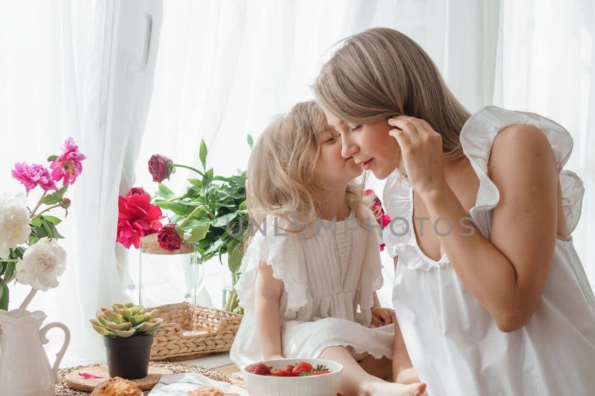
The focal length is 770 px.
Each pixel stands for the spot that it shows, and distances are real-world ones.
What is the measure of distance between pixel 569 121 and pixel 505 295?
49.1 inches

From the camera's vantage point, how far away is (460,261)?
1.18m

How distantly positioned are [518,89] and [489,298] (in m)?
1.26

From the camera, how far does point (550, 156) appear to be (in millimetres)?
1204

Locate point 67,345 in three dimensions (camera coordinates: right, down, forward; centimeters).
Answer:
(-41, 26, 140)

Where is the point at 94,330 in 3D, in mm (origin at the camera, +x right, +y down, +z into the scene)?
(-435, 285, 1683)

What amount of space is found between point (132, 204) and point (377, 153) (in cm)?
64

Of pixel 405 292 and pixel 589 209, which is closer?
pixel 405 292

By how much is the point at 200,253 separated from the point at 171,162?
22 cm

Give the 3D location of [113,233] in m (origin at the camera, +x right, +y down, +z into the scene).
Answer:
(-0.39, 0.08, 1.69)

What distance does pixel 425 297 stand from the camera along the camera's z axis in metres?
1.31

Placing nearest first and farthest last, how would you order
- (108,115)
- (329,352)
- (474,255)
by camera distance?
(474,255)
(329,352)
(108,115)

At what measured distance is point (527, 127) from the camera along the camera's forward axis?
121cm

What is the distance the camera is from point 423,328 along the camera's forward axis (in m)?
1.31

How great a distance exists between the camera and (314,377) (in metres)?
1.20

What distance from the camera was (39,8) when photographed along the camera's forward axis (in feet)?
5.24

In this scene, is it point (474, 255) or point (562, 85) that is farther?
point (562, 85)

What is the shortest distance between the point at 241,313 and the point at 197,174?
36cm

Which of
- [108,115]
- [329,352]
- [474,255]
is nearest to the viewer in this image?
[474,255]

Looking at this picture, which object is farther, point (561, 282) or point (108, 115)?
point (108, 115)

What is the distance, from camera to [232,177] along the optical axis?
1843 mm

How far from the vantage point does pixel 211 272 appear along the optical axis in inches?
79.6

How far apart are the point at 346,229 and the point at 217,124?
420mm
